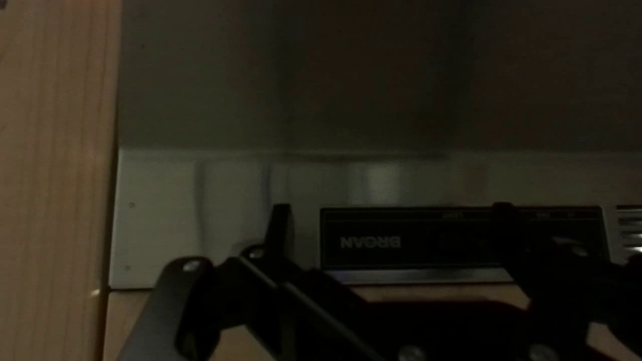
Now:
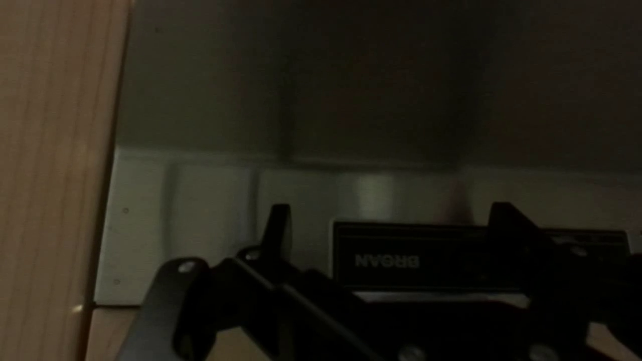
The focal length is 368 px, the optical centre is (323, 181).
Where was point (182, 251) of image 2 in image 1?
[184, 239]
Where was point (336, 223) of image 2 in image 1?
[322, 209]
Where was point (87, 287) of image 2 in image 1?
[102, 273]
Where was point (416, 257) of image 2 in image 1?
[398, 238]
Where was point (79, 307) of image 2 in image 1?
[96, 291]
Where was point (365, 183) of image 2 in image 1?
[349, 171]
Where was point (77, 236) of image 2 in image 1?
[91, 229]
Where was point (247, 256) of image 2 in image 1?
on the gripper
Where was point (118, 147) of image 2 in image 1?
[121, 148]
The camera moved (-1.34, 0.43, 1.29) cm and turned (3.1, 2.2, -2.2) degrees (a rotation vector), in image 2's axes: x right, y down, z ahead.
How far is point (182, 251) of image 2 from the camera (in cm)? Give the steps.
Same point in image 1: (184, 239)
Lens distortion: small
Without the rotation = (184, 239) rotated by (-3.1, -2.2, 2.2) degrees = (164, 255)
Shift in x = 164 - 182 = -18 px
Pixels from centre = 164 - 323 = -159 px
Depth = (focal length · move right - pixels from centre · move ahead) / shift = (368 · (-1.34) - (-159) · 1.29) / (-18) = (-493.12 - (-205.11)) / (-18) = -288.01 / (-18) = 16.0 cm
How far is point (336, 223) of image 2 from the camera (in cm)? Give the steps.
Same point in image 1: (322, 209)
Lens distortion: small
Without the rotation = (322, 209) rotated by (-3.1, -2.2, 2.2) degrees = (306, 229)
Shift in x = 306 - 336 = -30 px
Pixels from centre = 306 - 323 = -17 px
Depth = (focal length · move right - pixels from centre · move ahead) / shift = (368 · (-1.34) - (-17) · 1.29) / (-30) = (-493.12 - (-21.93)) / (-30) = -471.19 / (-30) = 15.7 cm
